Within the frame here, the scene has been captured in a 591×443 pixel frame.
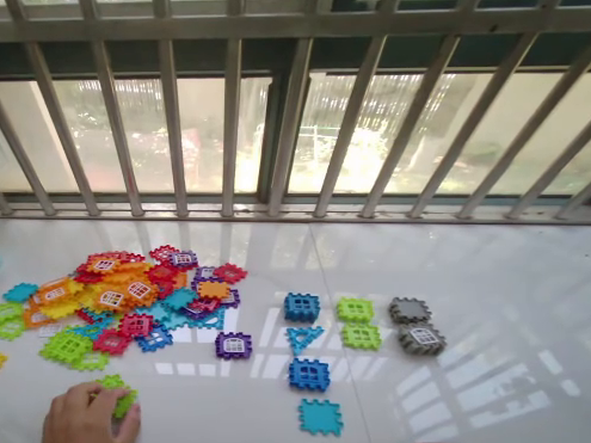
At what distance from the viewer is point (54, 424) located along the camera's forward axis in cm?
31.4

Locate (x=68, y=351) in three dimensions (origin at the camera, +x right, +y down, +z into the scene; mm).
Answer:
(-321, 241, 438)

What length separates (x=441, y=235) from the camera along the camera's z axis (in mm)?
932

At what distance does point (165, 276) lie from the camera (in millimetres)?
608

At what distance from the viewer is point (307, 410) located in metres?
0.431

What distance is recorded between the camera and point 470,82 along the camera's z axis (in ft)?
28.747

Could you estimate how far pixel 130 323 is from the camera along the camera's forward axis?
1.640ft

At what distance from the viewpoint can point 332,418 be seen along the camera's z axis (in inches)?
16.98

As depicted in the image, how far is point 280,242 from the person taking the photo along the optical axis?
97.8 cm

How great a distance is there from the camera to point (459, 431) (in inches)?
61.97
